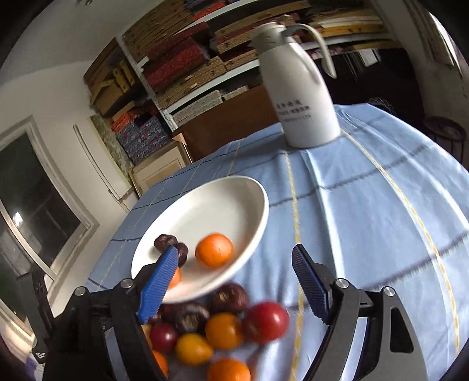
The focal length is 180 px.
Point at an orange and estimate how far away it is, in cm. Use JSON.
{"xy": [214, 250], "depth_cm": 19.3}
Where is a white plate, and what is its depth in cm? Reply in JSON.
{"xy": [232, 205], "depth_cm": 32.1}
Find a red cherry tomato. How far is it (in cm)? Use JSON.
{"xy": [266, 320], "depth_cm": 11.5}
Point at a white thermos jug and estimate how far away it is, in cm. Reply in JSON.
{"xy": [293, 82], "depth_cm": 29.0}
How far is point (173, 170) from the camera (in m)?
1.31
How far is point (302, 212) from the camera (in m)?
0.24
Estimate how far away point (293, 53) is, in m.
0.26
